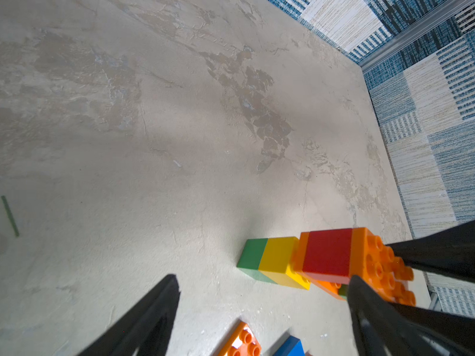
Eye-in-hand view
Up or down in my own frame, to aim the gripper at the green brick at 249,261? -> It's down in the gripper's frame.
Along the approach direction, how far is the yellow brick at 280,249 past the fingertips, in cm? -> 7.1 centimeters from the fingertips.
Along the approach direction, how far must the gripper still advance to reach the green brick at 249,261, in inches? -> About 3.3 inches.
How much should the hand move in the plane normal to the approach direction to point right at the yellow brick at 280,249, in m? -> Go 0.015 meters right and 0.053 meters down.
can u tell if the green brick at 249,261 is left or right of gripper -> The answer is left.
